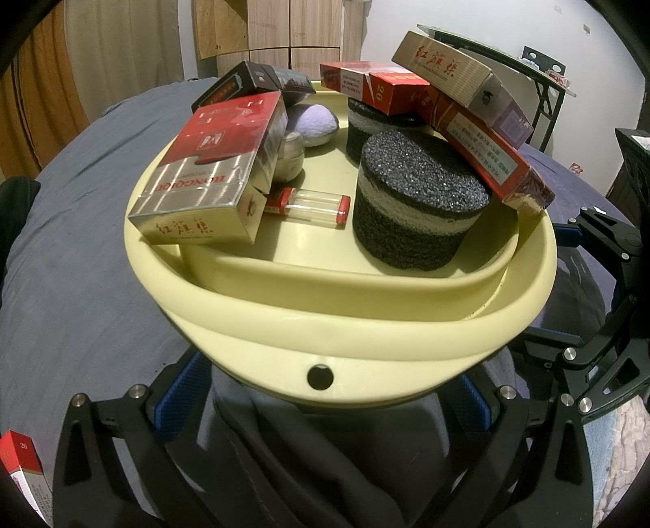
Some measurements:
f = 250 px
How far off is the point at (302,128) from whoever took this picture? No need to be exact.
about 17 centimeters

How far is the yellow tub located at (365,325) from where the picture was taken? No need to be exact.
about 7 centimeters

Can you tell how far the point at (167,107) is from the camera? No need to be exact.
about 27 centimeters

Please report the distance between the lens and the point at (292,219). No need to be exact.
about 15 centimeters

I'd like the distance from the camera to the point at (439,305). No need to be exact.
about 9 centimeters

